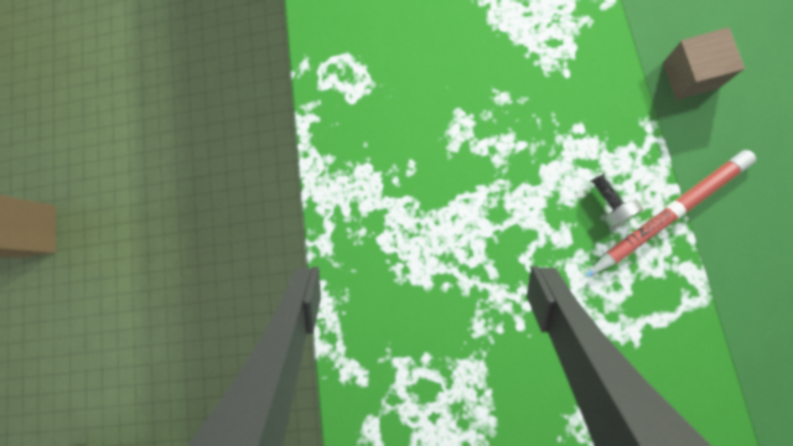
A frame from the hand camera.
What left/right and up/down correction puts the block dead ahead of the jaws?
18.1cm right and 3.3cm up.

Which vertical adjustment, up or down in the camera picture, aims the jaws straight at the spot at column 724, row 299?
Down.

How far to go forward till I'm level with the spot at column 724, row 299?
Around 11.6cm.

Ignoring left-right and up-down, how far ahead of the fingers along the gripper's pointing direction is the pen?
Around 14.4cm.

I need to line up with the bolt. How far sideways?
13.1cm right.

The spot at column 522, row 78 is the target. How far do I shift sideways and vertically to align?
8.3cm right and 1.6cm up.

